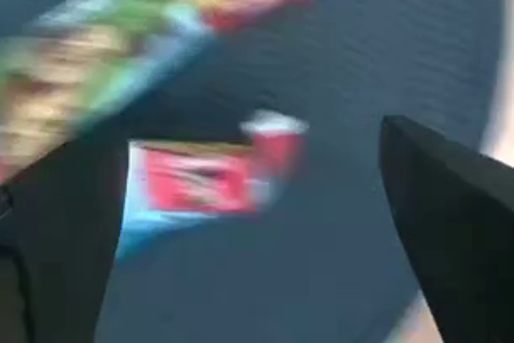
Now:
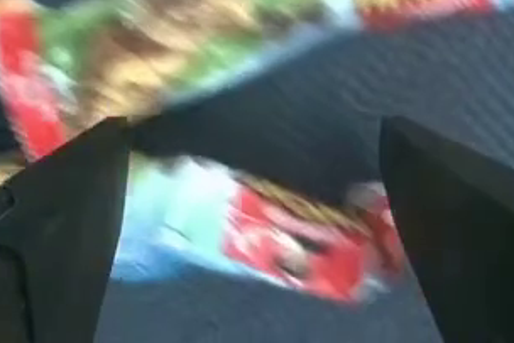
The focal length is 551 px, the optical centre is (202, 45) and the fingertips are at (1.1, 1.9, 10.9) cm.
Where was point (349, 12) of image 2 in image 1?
[196, 20]
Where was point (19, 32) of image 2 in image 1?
out of view
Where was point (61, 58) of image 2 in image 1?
out of view
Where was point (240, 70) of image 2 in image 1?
[128, 87]
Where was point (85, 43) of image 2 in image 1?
out of view
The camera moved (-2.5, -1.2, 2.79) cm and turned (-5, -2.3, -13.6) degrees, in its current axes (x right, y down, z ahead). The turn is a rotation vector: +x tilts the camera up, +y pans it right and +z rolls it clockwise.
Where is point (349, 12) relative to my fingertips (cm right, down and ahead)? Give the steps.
Same point in image 1: (196, 20)
Lens distortion: small
With the camera's turn undone = (196, 20) rotated by (5, 2.3, 13.6) degrees = (230, -26)
Parallax in x = 230 - 349 = -119 px
Pixels from centre = 230 - 202 = 28 px
Depth = (focal length * move right - pixels from centre * move ahead) / parallax = (551 * (-2.5) - 28 * 2.79) / (-119) = (-1377.5 - 78.12) / (-119) = -1455.62 / (-119) = 12.2 cm
Right of the camera = (x - centre x) * depth / focal length = (349 - 202) * 12.2 / 551 = 3.3 cm
Down from the camera = (y - centre y) * depth / focal length = (12 - 45) * 12.2 / 551 = -0.7 cm
Offset = (right, down, depth) - fingertips = (3.3, -0.7, 12.2) - (1.1, 1.9, 10.9) = (2.2, -2.6, 1.3) cm
Would closing now pinch that exact spot? no
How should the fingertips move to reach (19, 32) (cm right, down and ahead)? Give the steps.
Same point in image 1: out of view, so can't triangulate
Estimated depth: about 13.0 cm
Right of the camera = (x - centre x) * depth / focal length = (19 - 202) * 13.0 / 551 = -4.3 cm
Down from the camera = (y - centre y) * depth / focal length = (32 - 45) * 13.0 / 551 = -0.3 cm
Offset = (right, down, depth) - fingertips = (-4.3, -0.3, 13.0) - (1.1, 1.9, 10.9) = (-5.4, -2.2, 2.1) cm
Would closing now pinch that exact spot? no
